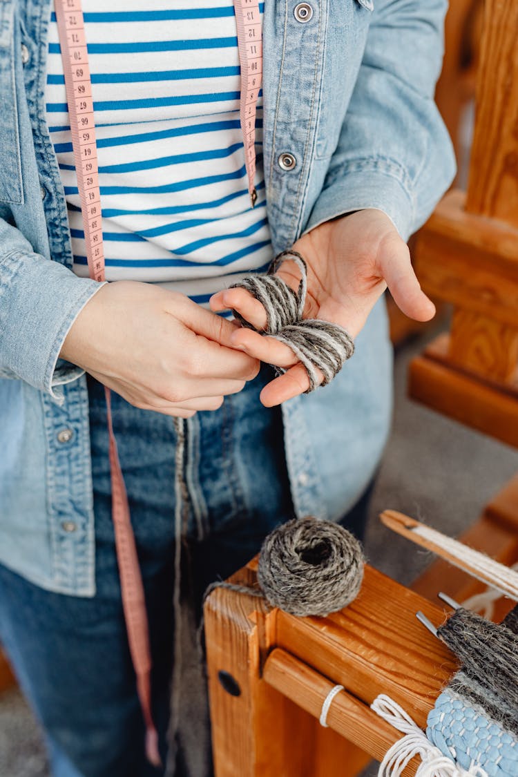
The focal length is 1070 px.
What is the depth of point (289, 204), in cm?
78.1
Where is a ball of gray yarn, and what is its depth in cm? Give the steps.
Position in the image: (311, 567)
Edge pixels: (257, 570), (363, 564)
Size in the image = √((363 - 257)² + (570 - 564)²) = 106 px
Actual size ≈ 6.9 cm
Distance = focal length · actual size / size in the image = 1070 · 6.9 / 106 = 69.7 cm
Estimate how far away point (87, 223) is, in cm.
74.2
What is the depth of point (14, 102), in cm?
68.8
